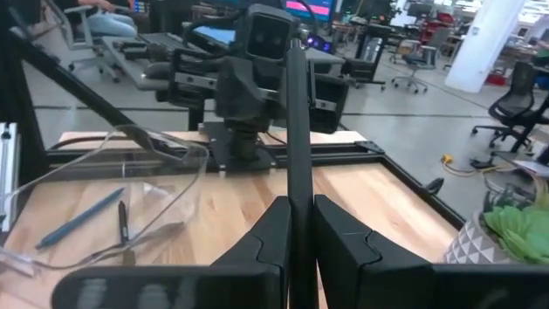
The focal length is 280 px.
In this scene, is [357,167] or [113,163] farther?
[357,167]

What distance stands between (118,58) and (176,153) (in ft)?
2.030

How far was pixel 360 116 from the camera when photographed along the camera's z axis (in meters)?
3.649

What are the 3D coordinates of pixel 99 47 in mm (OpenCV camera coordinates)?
(-1953, -1195, 3144)

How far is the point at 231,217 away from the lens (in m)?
0.478

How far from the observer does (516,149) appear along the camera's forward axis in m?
3.071

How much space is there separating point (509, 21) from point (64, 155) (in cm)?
602.6

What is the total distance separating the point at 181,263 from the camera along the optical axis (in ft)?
1.260

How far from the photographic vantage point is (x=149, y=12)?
325.2 centimetres

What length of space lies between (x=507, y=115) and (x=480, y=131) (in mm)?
746

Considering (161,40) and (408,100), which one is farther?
(408,100)

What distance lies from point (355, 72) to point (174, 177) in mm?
4814

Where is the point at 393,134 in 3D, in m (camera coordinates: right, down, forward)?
(1.381, -0.228, 3.301)

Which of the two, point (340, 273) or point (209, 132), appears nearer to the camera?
point (340, 273)

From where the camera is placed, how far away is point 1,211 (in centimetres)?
38.5

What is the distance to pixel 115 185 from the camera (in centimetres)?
49.1

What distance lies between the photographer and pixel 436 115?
4196 mm

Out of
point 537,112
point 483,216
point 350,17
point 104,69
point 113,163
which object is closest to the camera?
point 483,216

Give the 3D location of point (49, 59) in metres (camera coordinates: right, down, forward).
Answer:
(-0.314, -0.132, 0.391)

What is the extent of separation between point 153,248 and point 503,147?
406.4 cm

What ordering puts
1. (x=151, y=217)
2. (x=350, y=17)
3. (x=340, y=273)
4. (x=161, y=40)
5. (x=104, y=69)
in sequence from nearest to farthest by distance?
1. (x=340, y=273)
2. (x=151, y=217)
3. (x=161, y=40)
4. (x=104, y=69)
5. (x=350, y=17)

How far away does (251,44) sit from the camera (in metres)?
0.301

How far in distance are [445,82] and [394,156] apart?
135.84 inches
